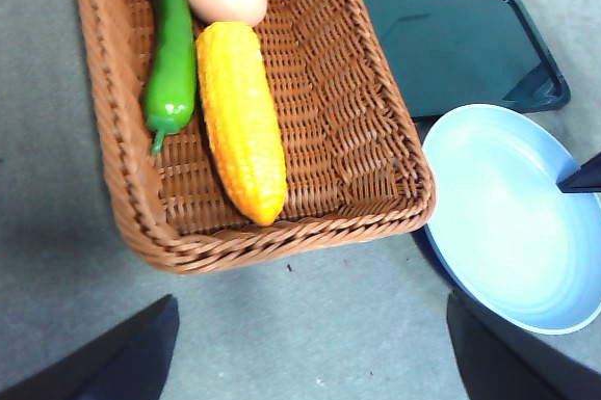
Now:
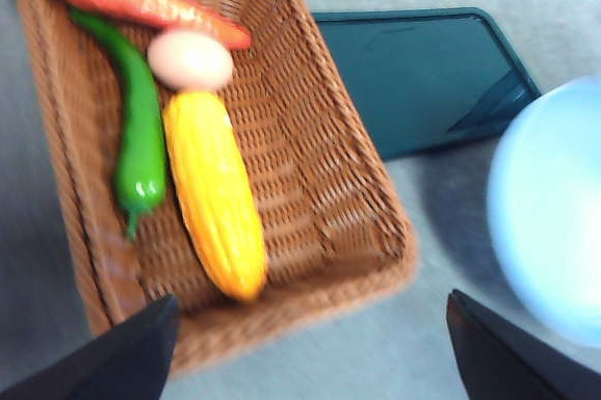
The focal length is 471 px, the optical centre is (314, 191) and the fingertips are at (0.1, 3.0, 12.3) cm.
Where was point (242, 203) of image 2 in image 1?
[268, 129]
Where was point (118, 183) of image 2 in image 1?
[147, 101]
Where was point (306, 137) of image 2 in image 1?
[333, 85]
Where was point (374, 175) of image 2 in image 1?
[399, 120]
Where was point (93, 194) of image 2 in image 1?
[125, 105]
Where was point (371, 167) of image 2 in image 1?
[397, 113]
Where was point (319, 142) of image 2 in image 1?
[346, 90]
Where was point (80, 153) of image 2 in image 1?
[116, 61]
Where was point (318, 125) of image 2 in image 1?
[346, 72]
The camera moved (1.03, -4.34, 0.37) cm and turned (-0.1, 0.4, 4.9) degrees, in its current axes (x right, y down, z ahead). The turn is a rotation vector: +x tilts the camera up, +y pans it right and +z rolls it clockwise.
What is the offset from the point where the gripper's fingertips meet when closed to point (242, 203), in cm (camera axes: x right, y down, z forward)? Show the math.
In image 1: (268, 129)
Lens distortion: small
Corrected for the turn = (268, 129) rotated by (0.1, -0.4, -4.9) degrees = (260, 132)
Parallax in y = 132 - 203 = -71 px
Pixels from centre = 132 - 191 = -59 px
Depth = (focal length × move down - pixels from centre × move ahead) / parallax = (471 × (-4.34) - (-59) × 0.37) / (-71) = (-2044.14 - (-21.83)) / (-71) = -2022.31 / (-71) = 28.5 cm
Right of the camera = (x - centre x) × depth / focal length = (242 - 314) × 28.5 / 471 = -4.4 cm
Down from the camera = (y - centre y) × depth / focal length = (203 - 191) × 28.5 / 471 = 0.7 cm
From the fingertips = (right, down, depth) - fingertips = (-4.4, 0.7, 28.5) - (0.1, 3.0, 12.3) = (-4.5, -2.3, 16.2) cm
Between the fingers? no
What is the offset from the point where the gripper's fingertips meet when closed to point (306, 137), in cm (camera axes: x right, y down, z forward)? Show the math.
In image 1: (333, 85)
Lens distortion: small
Corrected for the turn = (333, 85) rotated by (0.1, -0.4, -4.9) degrees = (321, 83)
Parallax in y = 83 - 137 = -54 px
Pixels from centre = 83 - 191 = -108 px
Depth = (focal length × move down - pixels from centre × move ahead) / parallax = (471 × (-4.34) - (-108) × 0.37) / (-54) = (-2044.14 - (-39.96)) / (-54) = -2004.18 / (-54) = 37.1 cm
Right of the camera = (x - centre x) × depth / focal length = (306 - 314) × 37.1 / 471 = -0.6 cm
Down from the camera = (y - centre y) × depth / focal length = (137 - 191) × 37.1 / 471 = -4.3 cm
From the fingertips = (right, down, depth) - fingertips = (-0.6, -4.3, 37.1) - (0.1, 3.0, 12.3) = (-0.7, -7.3, 24.8) cm
Between the fingers? no
